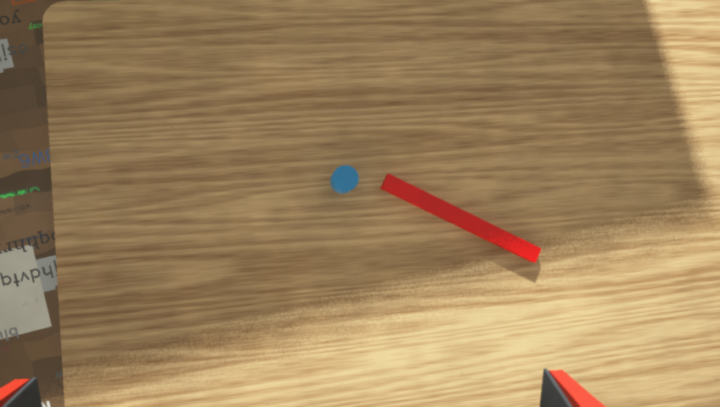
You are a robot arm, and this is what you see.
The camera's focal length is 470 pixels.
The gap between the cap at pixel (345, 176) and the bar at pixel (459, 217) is 2 centimeters.
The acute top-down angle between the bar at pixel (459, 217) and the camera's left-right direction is 25 deg.
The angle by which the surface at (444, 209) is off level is 0 deg.
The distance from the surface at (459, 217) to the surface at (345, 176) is 10 centimeters.
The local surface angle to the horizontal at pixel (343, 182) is 0 deg.
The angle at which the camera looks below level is 83 deg.
